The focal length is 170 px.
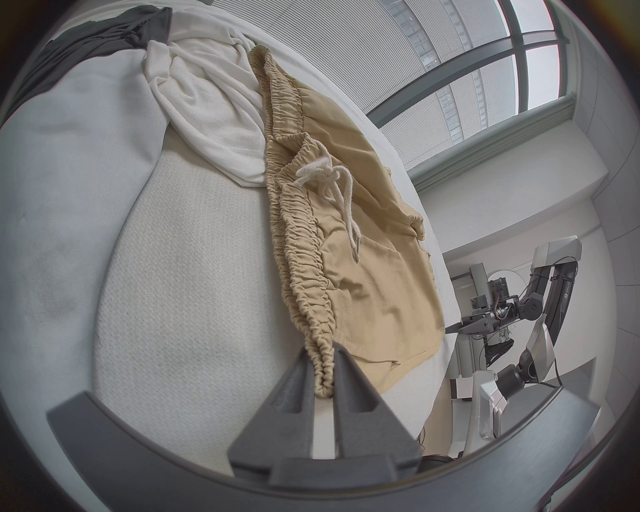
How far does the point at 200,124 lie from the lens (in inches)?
3.32

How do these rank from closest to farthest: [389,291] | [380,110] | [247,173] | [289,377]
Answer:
[289,377], [247,173], [389,291], [380,110]

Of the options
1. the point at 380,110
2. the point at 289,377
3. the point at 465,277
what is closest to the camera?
the point at 289,377

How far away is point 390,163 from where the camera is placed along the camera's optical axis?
61.9 centimetres

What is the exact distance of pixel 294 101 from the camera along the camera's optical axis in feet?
0.398

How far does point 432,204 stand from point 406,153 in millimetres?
673

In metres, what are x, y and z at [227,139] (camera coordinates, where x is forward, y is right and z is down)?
(0.104, -0.068, -0.087)

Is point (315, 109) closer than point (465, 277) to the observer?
Yes

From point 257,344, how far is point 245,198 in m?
0.094

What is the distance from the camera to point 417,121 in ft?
3.590

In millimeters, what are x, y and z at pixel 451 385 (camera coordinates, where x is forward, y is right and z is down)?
(1717, 1906, 1864)

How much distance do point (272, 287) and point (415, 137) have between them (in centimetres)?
182.8

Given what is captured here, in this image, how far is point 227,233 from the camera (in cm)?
9.5

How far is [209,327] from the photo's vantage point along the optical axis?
70mm

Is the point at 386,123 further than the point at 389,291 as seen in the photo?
Yes

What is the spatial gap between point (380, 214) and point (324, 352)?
0.589 ft

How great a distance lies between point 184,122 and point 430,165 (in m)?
1.947

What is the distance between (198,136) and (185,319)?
10.9cm

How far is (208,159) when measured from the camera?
0.306ft

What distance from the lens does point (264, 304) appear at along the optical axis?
9.5 cm

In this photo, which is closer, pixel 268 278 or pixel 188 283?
pixel 188 283

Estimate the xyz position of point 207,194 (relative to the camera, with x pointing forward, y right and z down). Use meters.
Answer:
(0.091, -0.069, -0.038)

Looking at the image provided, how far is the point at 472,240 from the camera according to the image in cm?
146.1
